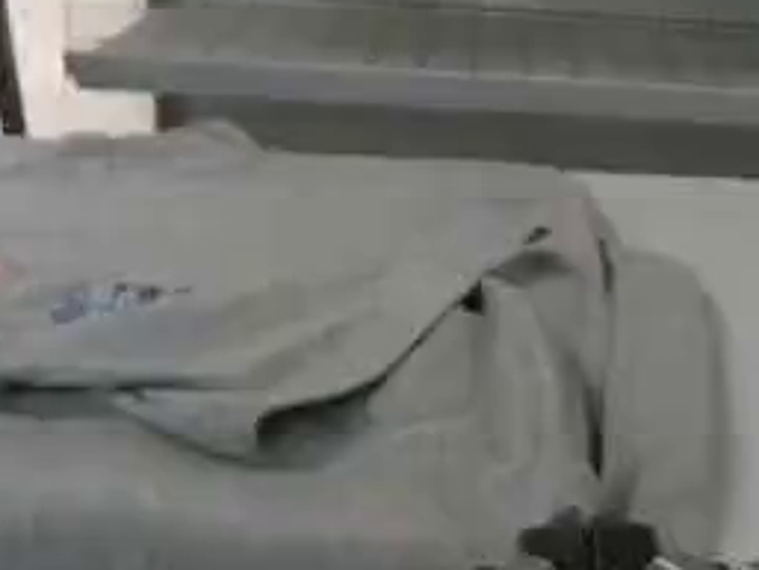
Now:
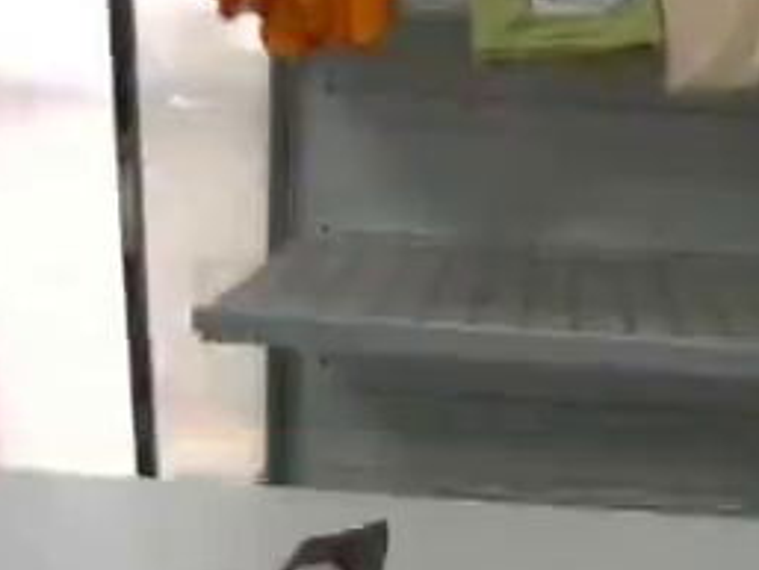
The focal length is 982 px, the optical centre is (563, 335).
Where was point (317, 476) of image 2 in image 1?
hidden
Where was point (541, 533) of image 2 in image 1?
[420, 182]
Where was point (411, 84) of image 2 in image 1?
out of view
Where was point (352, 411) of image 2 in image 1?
hidden
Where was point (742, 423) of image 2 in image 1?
hidden
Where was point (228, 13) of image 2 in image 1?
out of view
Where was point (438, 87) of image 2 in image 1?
out of view
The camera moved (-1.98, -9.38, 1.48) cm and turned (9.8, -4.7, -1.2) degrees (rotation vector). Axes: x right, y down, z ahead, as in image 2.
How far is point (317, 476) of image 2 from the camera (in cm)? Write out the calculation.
Match in image 1: hidden, so can't triangulate
Estimated depth ≈ 149.1 cm
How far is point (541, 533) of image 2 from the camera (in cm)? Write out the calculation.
Match in image 1: (420, 182)
Lens distortion: small
With the camera's turn undone = (420, 182) rotated by (-9.8, 4.7, 1.2) degrees = (504, 350)
Disparity in y = 350 − 533 = -183 px
Pixels from centre = 350 − 335 = 15 px
Depth = (focal length × move down − pixels from centre × move ahead) ÷ disparity = (982 × (-9.38) − 15 × 1.48) ÷ (-183) = (-9211.16 − 22.2) ÷ (-183) = -9233.36 ÷ (-183) = 50.5 cm
